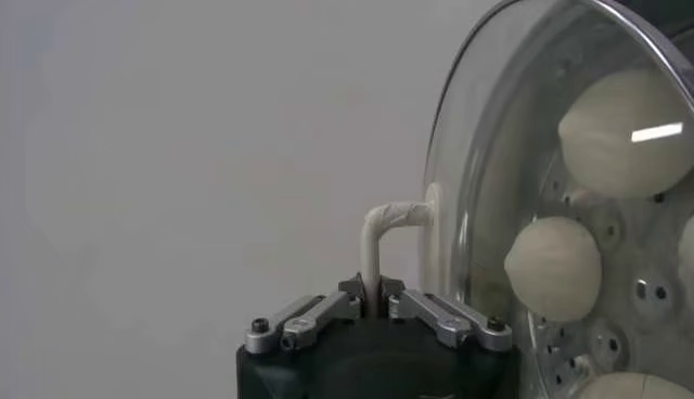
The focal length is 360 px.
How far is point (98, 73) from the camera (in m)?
0.51
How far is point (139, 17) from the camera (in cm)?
52.8
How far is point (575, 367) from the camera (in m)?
0.27
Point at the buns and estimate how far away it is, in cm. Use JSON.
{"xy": [553, 268], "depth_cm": 23.9}
